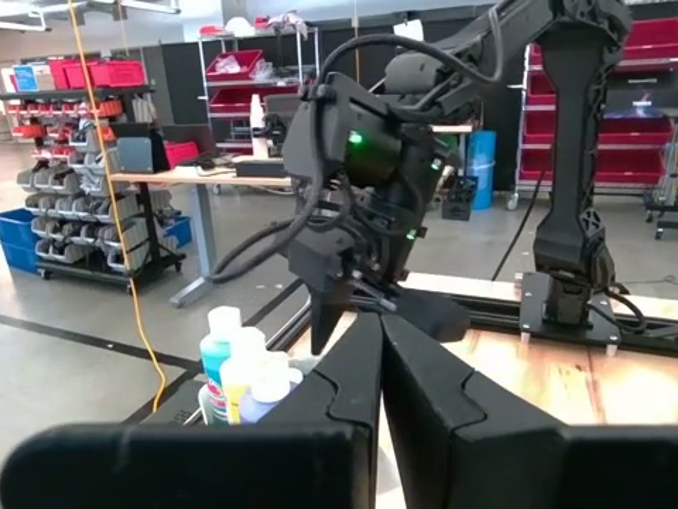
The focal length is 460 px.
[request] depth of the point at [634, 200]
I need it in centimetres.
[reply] 438.4 centimetres
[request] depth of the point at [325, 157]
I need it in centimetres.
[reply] 31.3 centimetres
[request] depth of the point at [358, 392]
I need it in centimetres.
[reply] 6.8 centimetres
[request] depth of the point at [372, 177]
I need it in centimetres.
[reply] 34.5 centimetres
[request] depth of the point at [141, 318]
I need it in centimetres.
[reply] 259.5 centimetres
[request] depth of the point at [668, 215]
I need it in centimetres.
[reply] 364.2 centimetres
